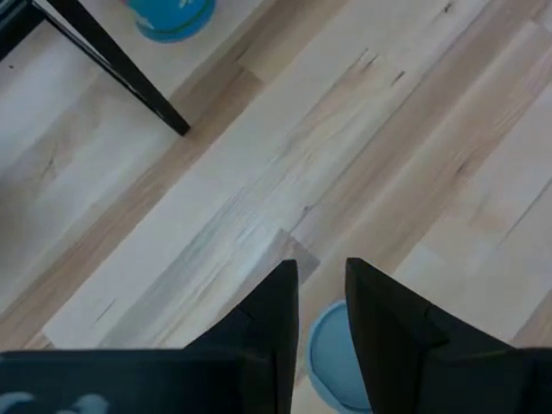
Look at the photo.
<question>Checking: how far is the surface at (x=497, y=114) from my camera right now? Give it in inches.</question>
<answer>11.2</answer>
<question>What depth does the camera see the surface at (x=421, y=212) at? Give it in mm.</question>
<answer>276</answer>
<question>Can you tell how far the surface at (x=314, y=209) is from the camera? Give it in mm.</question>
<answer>289</answer>
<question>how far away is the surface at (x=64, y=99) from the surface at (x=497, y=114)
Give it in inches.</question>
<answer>14.7</answer>
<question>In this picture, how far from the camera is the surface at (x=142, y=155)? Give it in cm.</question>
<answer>32.2</answer>
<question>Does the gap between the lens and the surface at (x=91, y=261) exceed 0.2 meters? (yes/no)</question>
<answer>yes</answer>
